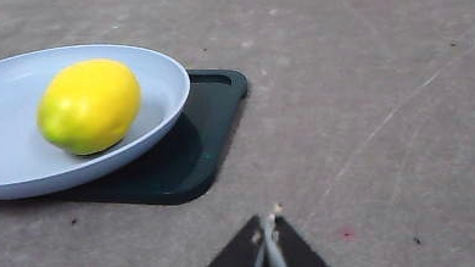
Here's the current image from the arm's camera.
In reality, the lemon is 5.6 cm wide.
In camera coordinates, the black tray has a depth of 35.2 cm.
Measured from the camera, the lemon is 34.0 cm away.
